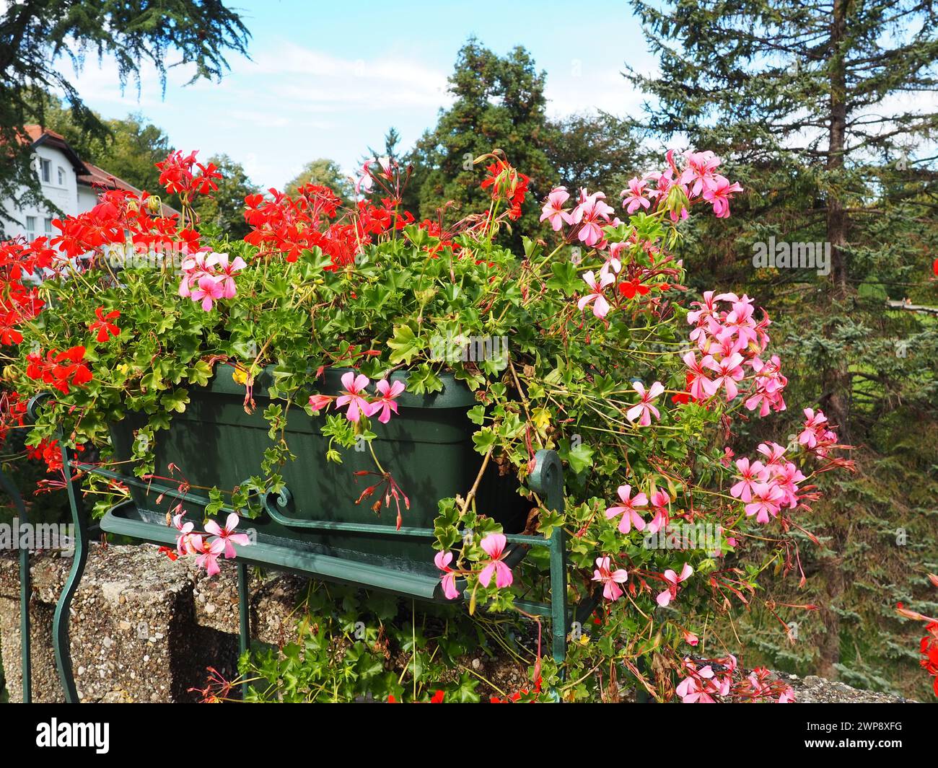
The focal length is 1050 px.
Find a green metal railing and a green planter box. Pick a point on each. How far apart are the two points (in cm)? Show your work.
Green metal railing: pixel (296, 559), depth ~ 123.7 cm
Green planter box: pixel (319, 482), depth ~ 123.8 cm
Gap in the image plane ~ 9.6 cm
Depth gap = 123.8 - 123.7 = 0.1 cm
Distance = sqrt(gap in the image plane**2 + depth gap**2) = sqrt(9.6**2 + 0.1**2) = 9.6 cm
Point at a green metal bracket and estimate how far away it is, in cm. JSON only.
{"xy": [74, 570], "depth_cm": 144.6}
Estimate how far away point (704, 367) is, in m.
1.23
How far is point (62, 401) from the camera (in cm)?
135.4
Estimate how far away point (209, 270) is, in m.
1.23
